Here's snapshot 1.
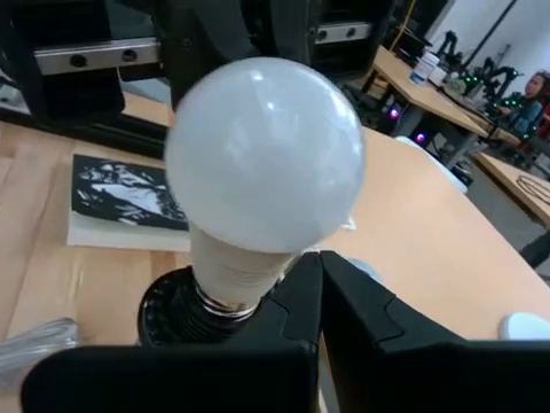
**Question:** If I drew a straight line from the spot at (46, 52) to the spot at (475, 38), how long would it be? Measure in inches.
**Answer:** 187.4 inches

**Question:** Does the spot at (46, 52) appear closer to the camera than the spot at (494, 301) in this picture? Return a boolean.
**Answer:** true

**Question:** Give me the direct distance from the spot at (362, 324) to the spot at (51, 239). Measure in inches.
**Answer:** 15.5 inches

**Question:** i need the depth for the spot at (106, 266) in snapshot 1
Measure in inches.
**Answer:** 15.1 inches

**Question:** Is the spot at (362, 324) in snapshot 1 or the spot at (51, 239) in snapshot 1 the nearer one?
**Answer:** the spot at (362, 324) in snapshot 1

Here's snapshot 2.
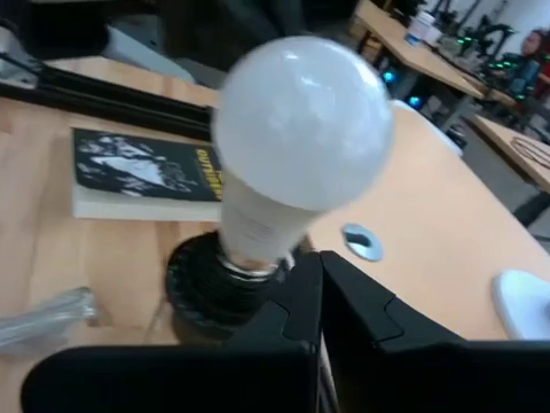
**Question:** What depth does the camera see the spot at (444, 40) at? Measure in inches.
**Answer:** 102.7 inches

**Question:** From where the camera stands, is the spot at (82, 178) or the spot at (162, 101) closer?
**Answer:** the spot at (82, 178)

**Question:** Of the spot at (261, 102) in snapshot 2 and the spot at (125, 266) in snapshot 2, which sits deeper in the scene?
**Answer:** the spot at (125, 266) in snapshot 2

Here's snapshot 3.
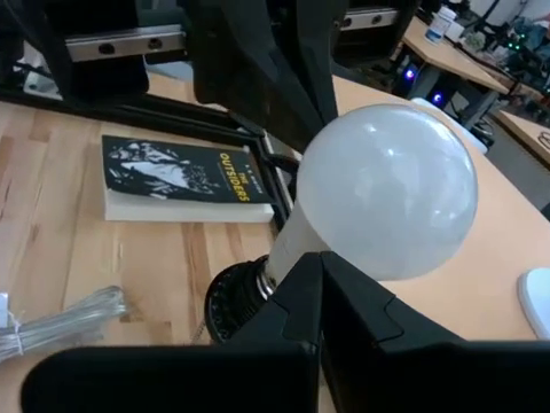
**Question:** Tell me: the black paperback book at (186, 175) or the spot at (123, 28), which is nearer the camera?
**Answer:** the spot at (123, 28)

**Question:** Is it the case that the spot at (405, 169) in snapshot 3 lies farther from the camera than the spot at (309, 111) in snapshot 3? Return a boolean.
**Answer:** false

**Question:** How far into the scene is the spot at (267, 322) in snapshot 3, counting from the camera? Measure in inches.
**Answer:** 2.6 inches

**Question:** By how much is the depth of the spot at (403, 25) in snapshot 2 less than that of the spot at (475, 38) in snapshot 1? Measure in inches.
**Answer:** 41.2 inches

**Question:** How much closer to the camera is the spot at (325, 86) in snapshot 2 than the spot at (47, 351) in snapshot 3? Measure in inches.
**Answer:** 6.7 inches

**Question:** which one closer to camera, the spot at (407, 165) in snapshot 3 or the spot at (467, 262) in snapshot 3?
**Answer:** the spot at (407, 165) in snapshot 3

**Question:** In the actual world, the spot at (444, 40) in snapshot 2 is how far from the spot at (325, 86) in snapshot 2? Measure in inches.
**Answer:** 117.7 inches

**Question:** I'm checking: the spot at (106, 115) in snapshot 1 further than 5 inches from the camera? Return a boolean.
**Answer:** true

